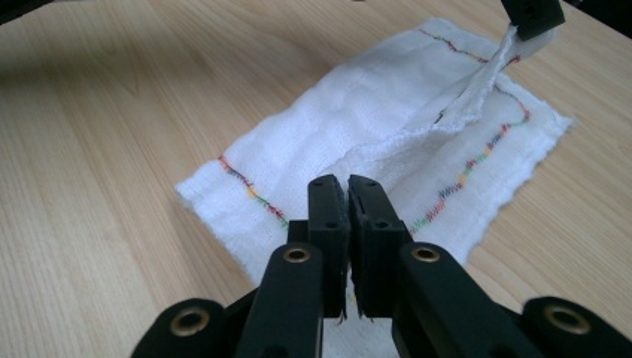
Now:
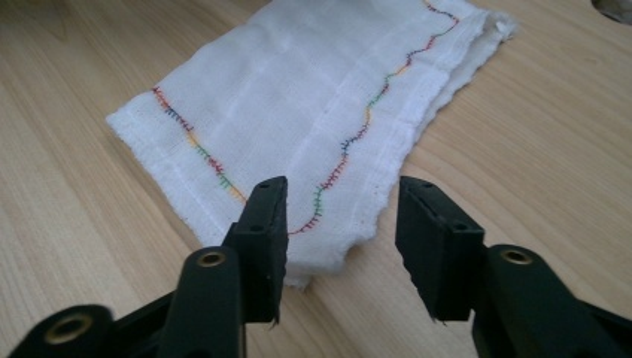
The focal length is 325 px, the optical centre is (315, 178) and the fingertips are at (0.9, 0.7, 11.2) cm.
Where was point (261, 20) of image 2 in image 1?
[321, 86]
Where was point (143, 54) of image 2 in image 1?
[210, 116]
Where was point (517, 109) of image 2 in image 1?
[578, 213]
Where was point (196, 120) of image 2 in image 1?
[256, 176]
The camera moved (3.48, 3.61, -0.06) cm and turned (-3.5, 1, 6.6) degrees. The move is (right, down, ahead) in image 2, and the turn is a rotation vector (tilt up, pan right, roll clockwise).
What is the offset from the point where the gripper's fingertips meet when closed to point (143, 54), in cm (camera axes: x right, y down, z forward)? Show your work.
Same point in image 1: (210, 116)
Lens distortion: small
Corrected for the turn = (210, 116) rotated by (3.5, -1, -6.6) degrees = (195, 108)
Disparity in y = 108 - 54 = 54 px
Pixels from centre = 108 - 178 = -70 px
Depth = (focal length × move down - pixels from centre × move ahead) / disparity = (325 × 3.61 - (-70) × (-0.06)) / 54 = (1173.25 - 4.2) / 54 = 1169.05 / 54 = 21.6 cm
Right of the camera ≈ -11.5 cm
Down from the camera ≈ -8.4 cm
Offset = (right, down, depth) - fingertips = (-11.5, -8.4, 21.6) - (0.9, 0.7, 11.2) = (-12.4, -9.1, 10.4) cm
Is that point where the fingertips would close? no
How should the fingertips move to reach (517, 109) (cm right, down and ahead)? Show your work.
Same point in image 1: (578, 213)
Lens distortion: small
Corrected for the turn = (578, 213) rotated by (3.5, -1, -6.6) degrees = (569, 163)
Disparity in y = 163 - 109 = 54 px
Pixels from centre = 163 - 178 = -15 px
Depth = (focal length × move down - pixels from centre × move ahead) / disparity = (325 × 3.61 - (-15) × (-0.06)) / 54 = (1173.25 - 0.9) / 54 = 1172.35 / 54 = 21.7 cm
Right of the camera ≈ 13.7 cm
Down from the camera ≈ -4.7 cm
Offset = (right, down, depth) - fingertips = (13.7, -4.7, 21.7) - (0.9, 0.7, 11.2) = (12.8, -5.4, 10.5) cm
Is that point where the fingertips would close? no
